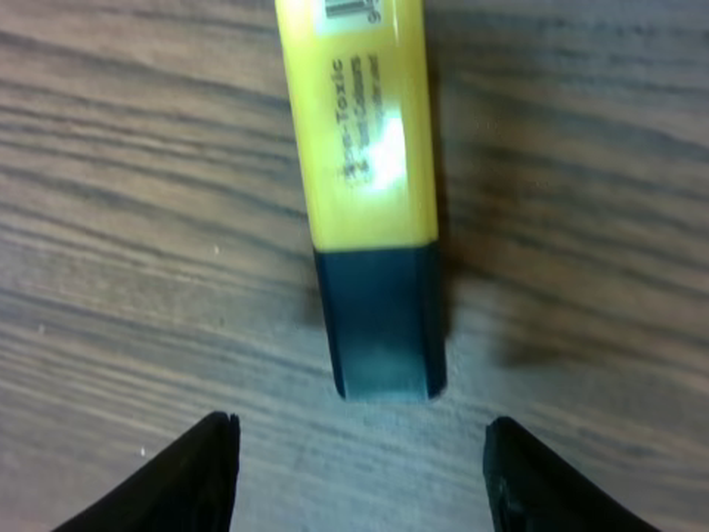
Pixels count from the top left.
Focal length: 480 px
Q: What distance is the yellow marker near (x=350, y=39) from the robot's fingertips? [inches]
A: roughly 2.9 inches
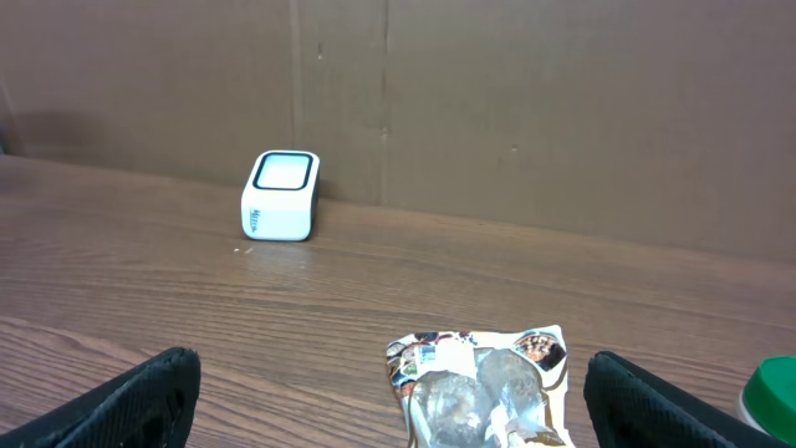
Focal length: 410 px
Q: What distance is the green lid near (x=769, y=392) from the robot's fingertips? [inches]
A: roughly 10.5 inches
